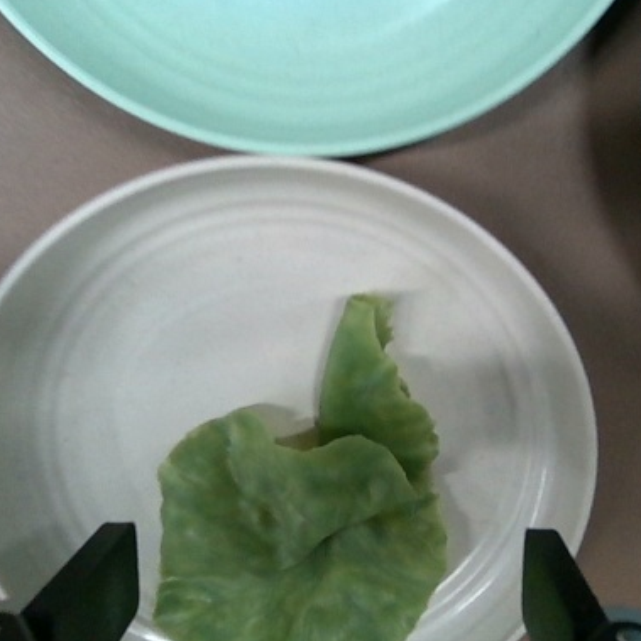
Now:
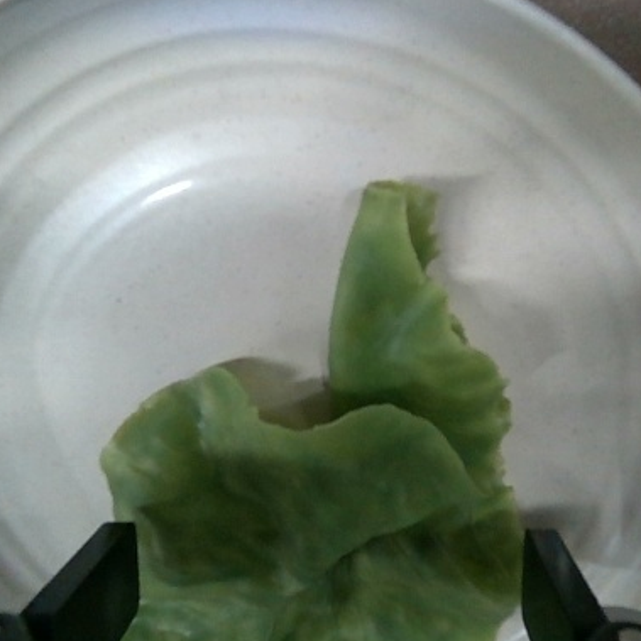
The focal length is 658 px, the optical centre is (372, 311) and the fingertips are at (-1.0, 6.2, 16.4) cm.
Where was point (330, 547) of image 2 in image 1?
[315, 533]
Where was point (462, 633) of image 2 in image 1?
[403, 602]
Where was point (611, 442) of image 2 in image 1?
[504, 464]
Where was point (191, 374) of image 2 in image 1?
[224, 414]
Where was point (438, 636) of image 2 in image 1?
[386, 604]
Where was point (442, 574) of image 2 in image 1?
[390, 555]
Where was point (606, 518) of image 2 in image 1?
[500, 515]
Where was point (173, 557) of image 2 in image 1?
[205, 542]
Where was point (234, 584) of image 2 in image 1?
[246, 561]
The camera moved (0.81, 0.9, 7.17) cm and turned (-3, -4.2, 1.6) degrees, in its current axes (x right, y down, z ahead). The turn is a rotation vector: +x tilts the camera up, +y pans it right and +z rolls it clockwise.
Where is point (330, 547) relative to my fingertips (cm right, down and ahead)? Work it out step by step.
Match in image 1: (315, 533)
Lens distortion: small
Corrected for the turn = (315, 533) rotated by (3, 4.2, -1.6) degrees = (370, 495)
Shift in y = 495 - 547 = -52 px
Pixels from centre = 495 - 311 = 184 px
Depth = (focal length * move down - pixels from centre * move ahead) / shift = (658 * 0.9 - 184 * 7.17) / (-52) = (592.2 - 1319.28) / (-52) = -727.08 / (-52) = 14.0 cm
Right of the camera = (x - centre x) * depth / focal length = (330 - 372) * 14.0 / 658 = -0.9 cm
Down from the camera = (y - centre y) * depth / focal length = (547 - 311) * 14.0 / 658 = 5.0 cm
From the fingertips = (right, down, depth) - fingertips = (-0.9, 5.0, 14.0) - (-1.0, 6.2, 16.4) = (0.1, -1.2, -2.4) cm
Between the fingers? maybe
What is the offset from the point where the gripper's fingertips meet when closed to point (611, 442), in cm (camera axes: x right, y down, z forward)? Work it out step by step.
Match in image 1: (504, 464)
Lens distortion: small
Corrected for the turn = (504, 464) rotated by (3, 4.2, -1.6) degrees = (557, 426)
Shift in x = 557 - 611 = -54 px
Pixels from centre = 557 - 372 = 185 px
Depth = (focal length * move right - pixels from centre * move ahead) / shift = (658 * 0.81 - 185 * 7.17) / (-54) = (532.98 - 1326.45) / (-54) = -793.47 / (-54) = 14.7 cm
Right of the camera = (x - centre x) * depth / focal length = (611 - 372) * 14.7 / 658 = 5.3 cm
Down from the camera = (y - centre y) * depth / focal length = (442 - 311) * 14.7 / 658 = 2.9 cm
From the fingertips = (right, down, depth) - fingertips = (5.3, 2.9, 14.7) - (-1.0, 6.2, 16.4) = (6.3, -3.3, -1.7) cm
Between the fingers? no
